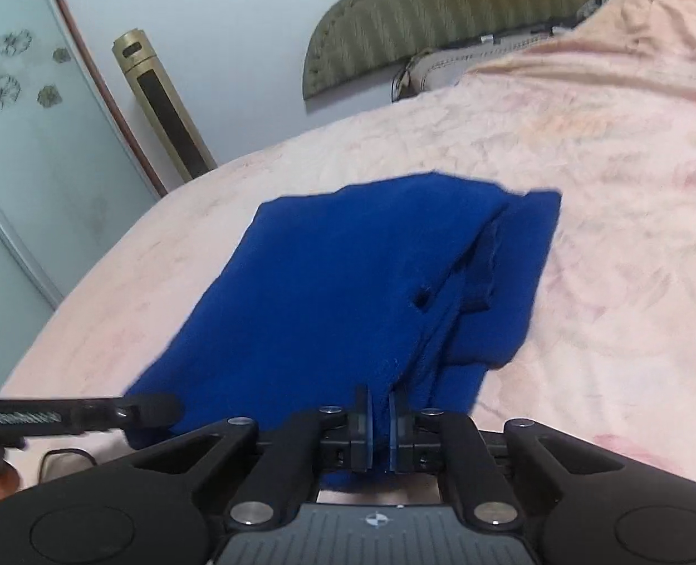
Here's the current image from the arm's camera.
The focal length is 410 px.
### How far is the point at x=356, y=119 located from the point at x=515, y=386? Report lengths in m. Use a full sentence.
The point at x=356, y=119 and the point at x=515, y=386 are 0.63 meters apart.

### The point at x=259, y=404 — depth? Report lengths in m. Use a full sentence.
In this image, the depth of the point at x=259, y=404 is roughly 0.20 meters.

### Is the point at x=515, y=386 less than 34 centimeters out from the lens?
Yes

